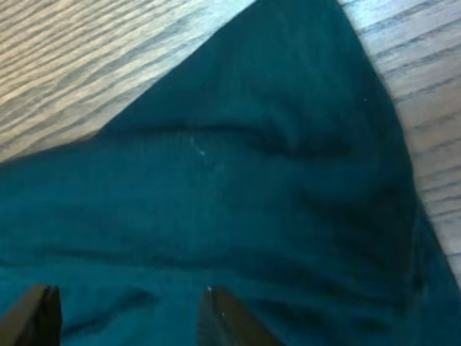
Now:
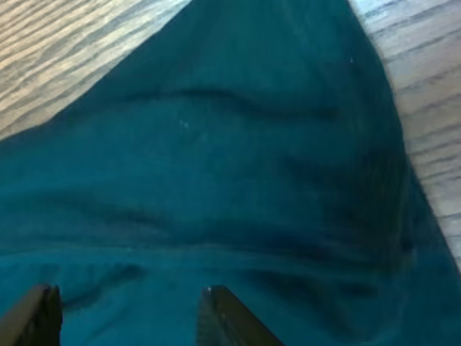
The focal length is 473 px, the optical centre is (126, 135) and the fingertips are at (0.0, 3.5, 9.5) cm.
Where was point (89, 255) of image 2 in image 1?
[99, 274]
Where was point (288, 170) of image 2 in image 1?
[303, 205]
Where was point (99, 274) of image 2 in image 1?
[109, 299]
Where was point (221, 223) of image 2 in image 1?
[234, 249]
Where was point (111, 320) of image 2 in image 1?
out of view
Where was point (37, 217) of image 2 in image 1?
[47, 231]
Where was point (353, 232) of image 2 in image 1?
[363, 268]
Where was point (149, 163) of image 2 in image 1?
[161, 192]
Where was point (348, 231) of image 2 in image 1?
[361, 267]
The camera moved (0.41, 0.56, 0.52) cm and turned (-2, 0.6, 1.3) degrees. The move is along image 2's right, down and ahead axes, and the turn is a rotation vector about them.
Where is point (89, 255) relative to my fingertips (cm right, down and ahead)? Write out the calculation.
Match in image 1: (99, 274)
Lens distortion: small
With the camera's turn undone = (99, 274) rotated by (2, -0.6, -1.3) degrees = (97, 257)
Shift in x = 97 - 89 = 8 px, too small to triangulate
Depth ≈ 23.4 cm
Right of the camera = (x - centre x) * depth / focal length = (89 - 126) * 23.4 / 473 = -1.8 cm
Down from the camera = (y - centre y) * depth / focal length = (255 - 135) * 23.4 / 473 = 5.9 cm
Offset = (right, down, depth) - fingertips = (-1.8, 5.9, 23.4) - (0.0, 3.5, 9.5) = (-1.8, 2.4, 13.9) cm
Between the fingers? no
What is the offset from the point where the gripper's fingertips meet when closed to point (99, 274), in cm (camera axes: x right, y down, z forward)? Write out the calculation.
Match in image 1: (109, 299)
Lens distortion: small
With the camera's turn undone = (109, 299) rotated by (2, -0.6, -1.3) degrees = (108, 281)
Shift in x = 108 - 99 = 9 px, too small to triangulate
Depth ≈ 24.1 cm
Right of the camera = (x - centre x) * depth / focal length = (99 - 126) * 24.1 / 473 = -1.4 cm
Down from the camera = (y - centre y) * depth / focal length = (274 - 135) * 24.1 / 473 = 7.1 cm
Offset = (right, down, depth) - fingertips = (-1.4, 7.1, 24.1) - (0.0, 3.5, 9.5) = (-1.4, 3.6, 14.6) cm
Between the fingers? no
